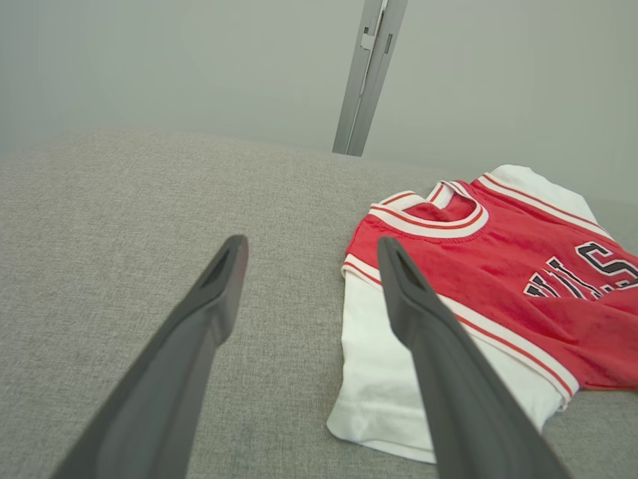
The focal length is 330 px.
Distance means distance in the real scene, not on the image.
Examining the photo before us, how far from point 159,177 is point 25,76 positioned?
0.63 metres

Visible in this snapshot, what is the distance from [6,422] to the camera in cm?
13.7

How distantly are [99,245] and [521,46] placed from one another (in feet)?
2.63

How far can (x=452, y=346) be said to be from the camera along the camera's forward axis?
7.0 cm

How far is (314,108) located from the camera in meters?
0.70

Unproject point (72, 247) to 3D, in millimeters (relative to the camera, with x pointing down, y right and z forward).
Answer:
(6, -175, 218)

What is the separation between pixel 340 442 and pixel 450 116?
72.9 cm

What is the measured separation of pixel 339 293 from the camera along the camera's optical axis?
0.23 metres

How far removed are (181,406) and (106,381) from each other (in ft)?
0.43

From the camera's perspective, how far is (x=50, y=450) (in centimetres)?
13.5

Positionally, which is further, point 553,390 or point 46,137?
point 46,137

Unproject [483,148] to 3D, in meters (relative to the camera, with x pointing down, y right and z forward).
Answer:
(-0.214, 0.387, 0.772)

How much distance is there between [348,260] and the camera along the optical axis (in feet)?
0.79

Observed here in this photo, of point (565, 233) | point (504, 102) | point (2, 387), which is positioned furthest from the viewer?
point (504, 102)

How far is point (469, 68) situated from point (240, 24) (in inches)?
18.49

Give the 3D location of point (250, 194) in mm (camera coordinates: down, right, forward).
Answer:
(-43, -65, 305)

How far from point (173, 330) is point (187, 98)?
72.9 centimetres

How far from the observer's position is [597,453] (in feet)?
0.61

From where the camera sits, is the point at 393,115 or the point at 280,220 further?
the point at 393,115

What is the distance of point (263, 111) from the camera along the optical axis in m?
0.70

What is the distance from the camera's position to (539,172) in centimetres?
81.4

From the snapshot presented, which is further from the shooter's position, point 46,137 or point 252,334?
point 46,137

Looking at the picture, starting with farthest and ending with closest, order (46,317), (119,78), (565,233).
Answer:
(119,78) → (565,233) → (46,317)
